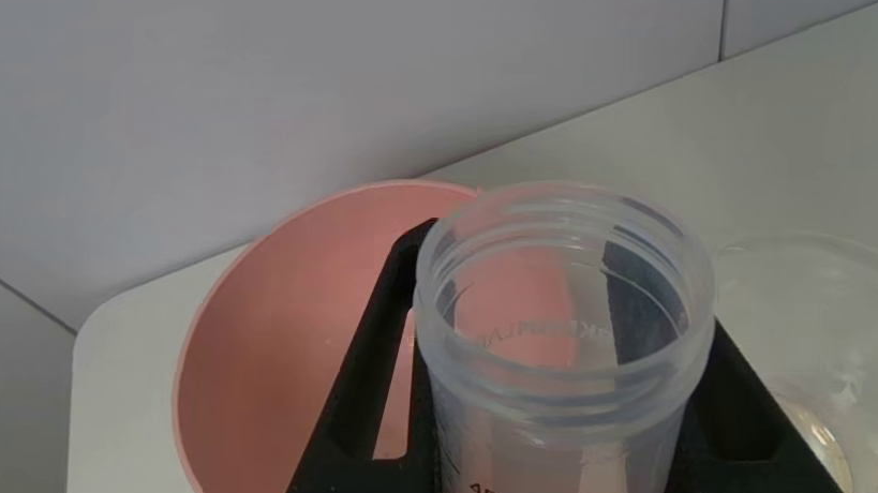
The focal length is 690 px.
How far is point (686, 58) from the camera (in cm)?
37.2
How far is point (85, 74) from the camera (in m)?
0.279
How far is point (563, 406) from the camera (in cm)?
7.3
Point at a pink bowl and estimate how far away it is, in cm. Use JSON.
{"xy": [279, 313], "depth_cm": 29.7}
